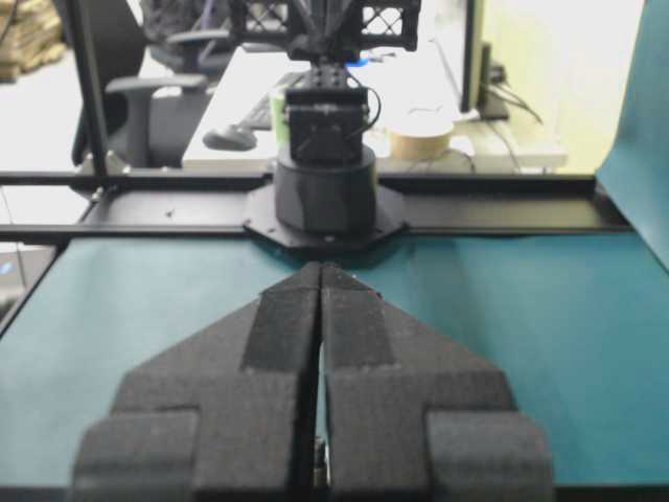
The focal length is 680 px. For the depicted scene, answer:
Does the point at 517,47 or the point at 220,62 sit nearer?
the point at 517,47

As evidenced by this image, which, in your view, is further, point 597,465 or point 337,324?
point 597,465

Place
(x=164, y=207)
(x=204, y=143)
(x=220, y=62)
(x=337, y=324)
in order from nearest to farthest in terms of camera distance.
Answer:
(x=337, y=324) < (x=164, y=207) < (x=204, y=143) < (x=220, y=62)

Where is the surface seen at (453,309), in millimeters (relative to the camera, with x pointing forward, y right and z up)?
(630, 114, -45)

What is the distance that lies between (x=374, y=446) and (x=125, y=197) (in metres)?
0.828

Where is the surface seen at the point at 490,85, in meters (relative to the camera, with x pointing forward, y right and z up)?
(1.378, 0.325, 0.357)

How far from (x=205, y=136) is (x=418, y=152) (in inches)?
13.49

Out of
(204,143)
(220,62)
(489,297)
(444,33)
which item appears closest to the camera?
(489,297)

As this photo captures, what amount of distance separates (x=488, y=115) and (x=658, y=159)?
0.537m

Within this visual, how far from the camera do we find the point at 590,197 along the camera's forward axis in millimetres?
844

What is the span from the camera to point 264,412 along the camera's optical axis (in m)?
0.086

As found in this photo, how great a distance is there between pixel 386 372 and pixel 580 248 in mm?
695

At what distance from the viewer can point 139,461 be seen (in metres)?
0.078

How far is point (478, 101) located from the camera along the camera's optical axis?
1262 millimetres

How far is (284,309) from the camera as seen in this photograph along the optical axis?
0.120m

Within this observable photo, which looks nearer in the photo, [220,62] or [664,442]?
[664,442]

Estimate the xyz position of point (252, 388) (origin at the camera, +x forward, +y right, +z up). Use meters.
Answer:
(0.087, -0.010, -0.016)

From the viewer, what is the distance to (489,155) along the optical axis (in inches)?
41.57

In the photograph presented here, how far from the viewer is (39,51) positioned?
3953mm

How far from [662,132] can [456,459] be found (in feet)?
2.280

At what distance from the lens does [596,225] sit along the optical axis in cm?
78.0

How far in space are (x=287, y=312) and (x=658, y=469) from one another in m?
0.436

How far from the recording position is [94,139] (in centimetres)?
85.1
